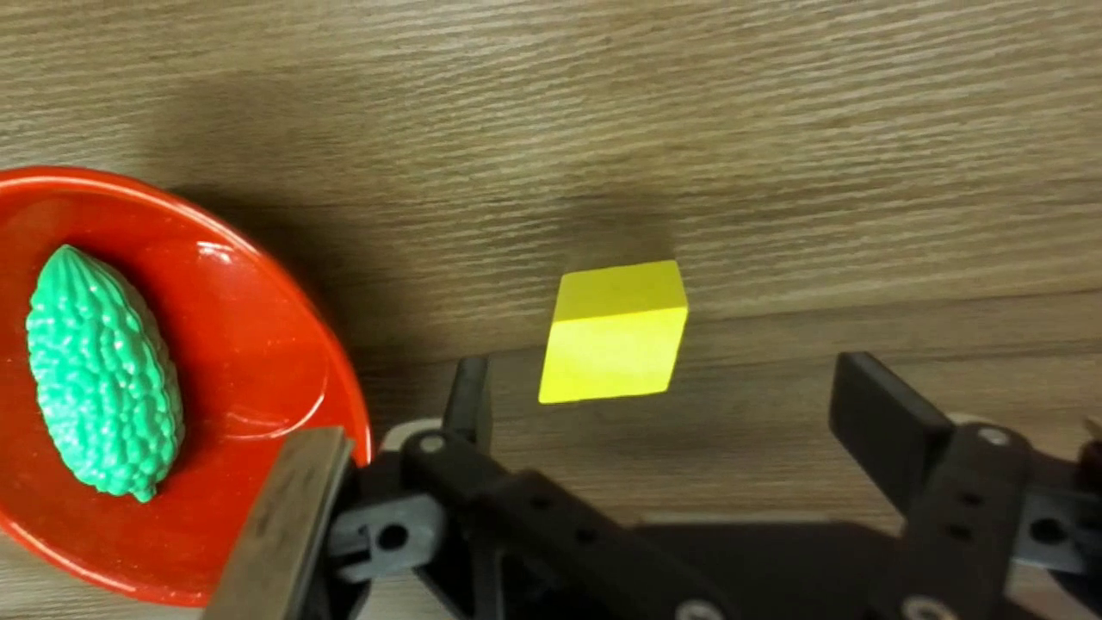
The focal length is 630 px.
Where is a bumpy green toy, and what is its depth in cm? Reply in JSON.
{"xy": [102, 380], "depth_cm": 21.1}
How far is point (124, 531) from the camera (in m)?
0.237
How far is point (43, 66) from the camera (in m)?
0.209
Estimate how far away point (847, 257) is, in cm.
20.5
